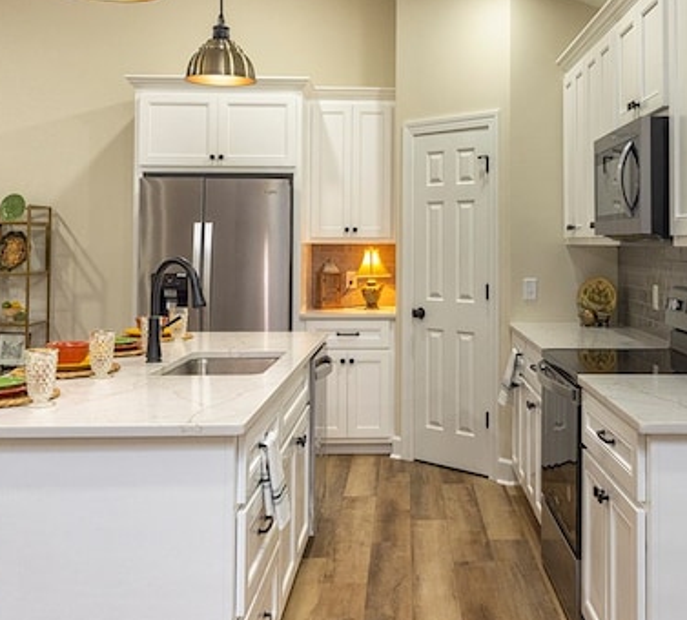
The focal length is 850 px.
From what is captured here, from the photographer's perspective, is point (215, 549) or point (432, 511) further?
point (432, 511)

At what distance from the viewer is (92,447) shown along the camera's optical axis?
78.3 inches

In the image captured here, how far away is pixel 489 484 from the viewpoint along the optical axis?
486cm

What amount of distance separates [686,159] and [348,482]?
293 centimetres

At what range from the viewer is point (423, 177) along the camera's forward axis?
539 centimetres

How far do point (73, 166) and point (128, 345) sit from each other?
11.3 ft

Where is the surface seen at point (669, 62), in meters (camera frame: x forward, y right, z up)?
(2.81, 1.08, 0.82)

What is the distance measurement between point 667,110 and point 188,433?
6.38 ft

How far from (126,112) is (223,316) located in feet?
6.39

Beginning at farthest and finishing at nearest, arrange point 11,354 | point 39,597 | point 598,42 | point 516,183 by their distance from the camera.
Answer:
point 11,354 → point 516,183 → point 598,42 → point 39,597

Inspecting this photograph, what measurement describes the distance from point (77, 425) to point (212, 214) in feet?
11.7

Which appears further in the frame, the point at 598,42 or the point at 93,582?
the point at 598,42

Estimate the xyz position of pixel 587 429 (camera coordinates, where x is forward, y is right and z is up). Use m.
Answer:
(2.64, 0.77, -0.38)

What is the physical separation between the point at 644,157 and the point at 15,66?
5.00m

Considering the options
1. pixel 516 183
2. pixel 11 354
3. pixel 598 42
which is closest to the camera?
pixel 598 42

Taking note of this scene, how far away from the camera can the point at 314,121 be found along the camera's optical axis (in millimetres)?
5881

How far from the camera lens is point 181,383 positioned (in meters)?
2.57

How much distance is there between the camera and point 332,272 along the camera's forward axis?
6106 millimetres

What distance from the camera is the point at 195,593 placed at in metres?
1.97

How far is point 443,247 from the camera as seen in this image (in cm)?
529

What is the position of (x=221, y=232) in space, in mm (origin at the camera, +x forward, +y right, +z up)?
(5398, -761, 482)

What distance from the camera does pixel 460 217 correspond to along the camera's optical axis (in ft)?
17.0

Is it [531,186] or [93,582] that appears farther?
[531,186]
